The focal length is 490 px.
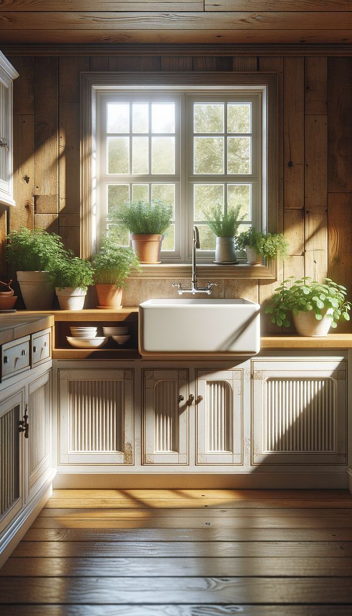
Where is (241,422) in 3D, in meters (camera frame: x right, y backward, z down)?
(0.36, -2.67, 0.63)

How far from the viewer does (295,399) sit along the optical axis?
2.69 meters

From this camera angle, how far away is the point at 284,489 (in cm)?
273

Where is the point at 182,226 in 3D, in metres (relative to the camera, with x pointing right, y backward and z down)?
(0.04, -3.27, -0.55)

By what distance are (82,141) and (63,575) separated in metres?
2.37

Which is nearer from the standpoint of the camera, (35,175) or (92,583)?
(92,583)

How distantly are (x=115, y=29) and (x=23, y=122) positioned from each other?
0.78m

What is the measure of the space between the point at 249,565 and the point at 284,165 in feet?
7.36

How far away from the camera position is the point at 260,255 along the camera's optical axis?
10.1 ft

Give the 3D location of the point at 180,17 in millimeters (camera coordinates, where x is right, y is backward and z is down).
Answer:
(24, -2719, -1612)

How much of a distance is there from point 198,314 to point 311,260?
1.06 metres

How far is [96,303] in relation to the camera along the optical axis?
3.10 metres

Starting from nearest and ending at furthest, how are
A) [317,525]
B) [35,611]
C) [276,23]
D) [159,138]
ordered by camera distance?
1. [35,611]
2. [317,525]
3. [276,23]
4. [159,138]

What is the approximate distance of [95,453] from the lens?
268 centimetres

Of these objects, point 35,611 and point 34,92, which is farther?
point 34,92

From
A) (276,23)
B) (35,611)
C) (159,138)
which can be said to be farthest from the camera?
(159,138)

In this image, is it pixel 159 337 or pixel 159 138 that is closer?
pixel 159 337

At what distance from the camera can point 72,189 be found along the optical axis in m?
3.07

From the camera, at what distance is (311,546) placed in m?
2.10

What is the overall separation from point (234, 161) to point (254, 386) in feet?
5.01

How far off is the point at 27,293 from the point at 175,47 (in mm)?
1746

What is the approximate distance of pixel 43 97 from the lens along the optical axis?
9.96 feet

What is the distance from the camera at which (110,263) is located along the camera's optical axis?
2.90 m
